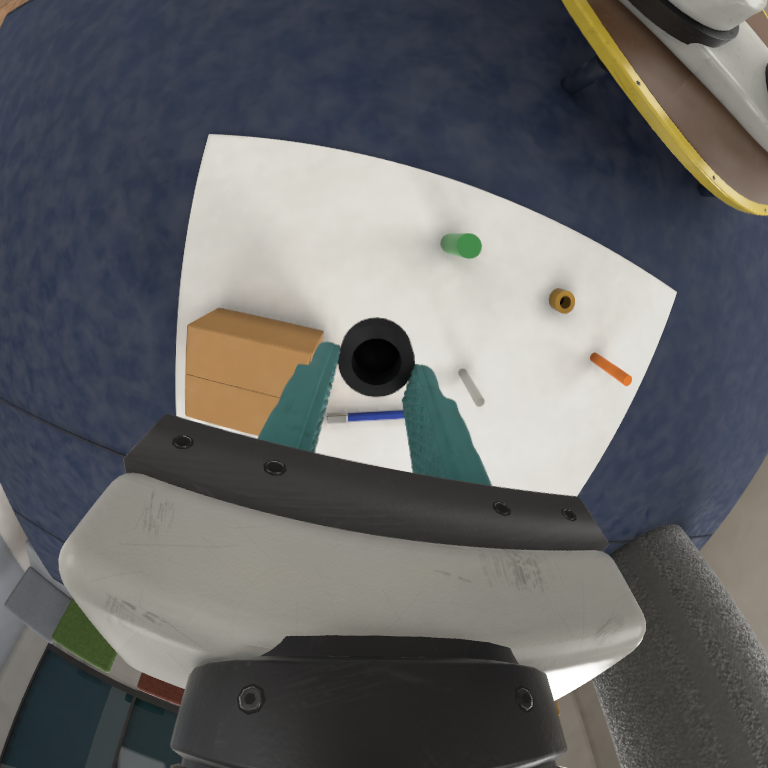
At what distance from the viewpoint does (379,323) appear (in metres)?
0.174

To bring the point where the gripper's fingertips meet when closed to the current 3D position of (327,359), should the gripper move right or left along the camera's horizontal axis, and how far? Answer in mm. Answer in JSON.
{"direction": "left", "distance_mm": 19}

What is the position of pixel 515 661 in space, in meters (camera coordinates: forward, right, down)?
(0.038, 0.020, 0.042)

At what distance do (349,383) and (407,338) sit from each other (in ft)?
0.127

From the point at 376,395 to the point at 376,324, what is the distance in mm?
39

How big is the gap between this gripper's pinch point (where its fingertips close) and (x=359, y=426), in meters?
0.326

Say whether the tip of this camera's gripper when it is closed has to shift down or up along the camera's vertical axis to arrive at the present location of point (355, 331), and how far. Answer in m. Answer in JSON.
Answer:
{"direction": "up", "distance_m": 0.021}

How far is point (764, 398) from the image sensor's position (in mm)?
525

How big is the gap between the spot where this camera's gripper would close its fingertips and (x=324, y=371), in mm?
47

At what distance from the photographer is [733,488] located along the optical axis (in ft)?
2.153

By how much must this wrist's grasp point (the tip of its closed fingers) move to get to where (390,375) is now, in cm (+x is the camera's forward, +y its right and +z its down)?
(0.5, 1.0, 0.1)

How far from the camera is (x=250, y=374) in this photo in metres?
0.367

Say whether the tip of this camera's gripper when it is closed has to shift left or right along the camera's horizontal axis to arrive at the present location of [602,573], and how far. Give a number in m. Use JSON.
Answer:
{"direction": "right", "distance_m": 0.053}

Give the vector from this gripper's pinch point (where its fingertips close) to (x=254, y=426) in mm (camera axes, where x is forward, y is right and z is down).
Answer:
(209, -148, 56)

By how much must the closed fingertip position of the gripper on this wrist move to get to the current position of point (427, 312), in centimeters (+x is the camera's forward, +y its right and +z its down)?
(25.1, 6.2, -8.6)

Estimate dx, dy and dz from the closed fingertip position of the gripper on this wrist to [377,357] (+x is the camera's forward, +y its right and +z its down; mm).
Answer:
(10, 3, -10)

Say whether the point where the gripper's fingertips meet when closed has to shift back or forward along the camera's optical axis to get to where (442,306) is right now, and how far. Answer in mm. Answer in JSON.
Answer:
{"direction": "forward", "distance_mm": 249}

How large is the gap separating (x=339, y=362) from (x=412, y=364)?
0.124 ft

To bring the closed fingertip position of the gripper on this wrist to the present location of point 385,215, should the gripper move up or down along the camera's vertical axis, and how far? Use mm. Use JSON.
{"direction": "up", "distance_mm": 198}

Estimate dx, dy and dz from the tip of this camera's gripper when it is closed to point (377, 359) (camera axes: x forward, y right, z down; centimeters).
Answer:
(1.0, 0.3, -0.9)
